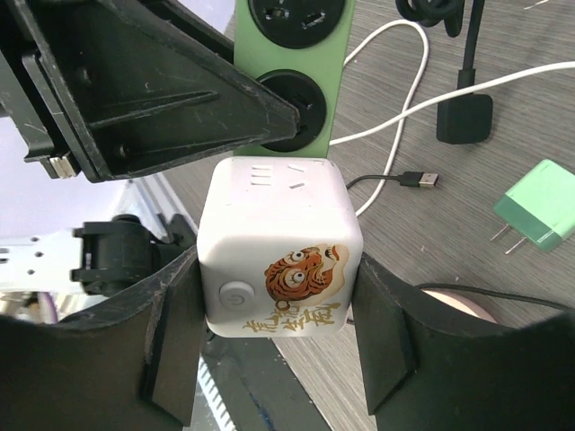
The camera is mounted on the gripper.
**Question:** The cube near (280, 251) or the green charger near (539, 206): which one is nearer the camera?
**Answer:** the cube

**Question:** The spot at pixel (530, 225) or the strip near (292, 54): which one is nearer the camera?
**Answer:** the strip near (292, 54)

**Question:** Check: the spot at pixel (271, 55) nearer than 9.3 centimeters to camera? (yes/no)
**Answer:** no

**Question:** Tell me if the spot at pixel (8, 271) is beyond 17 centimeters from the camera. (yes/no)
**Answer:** yes

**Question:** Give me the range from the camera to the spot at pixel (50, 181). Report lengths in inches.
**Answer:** 23.9 inches

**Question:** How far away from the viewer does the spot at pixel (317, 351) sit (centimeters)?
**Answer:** 33.2 centimeters

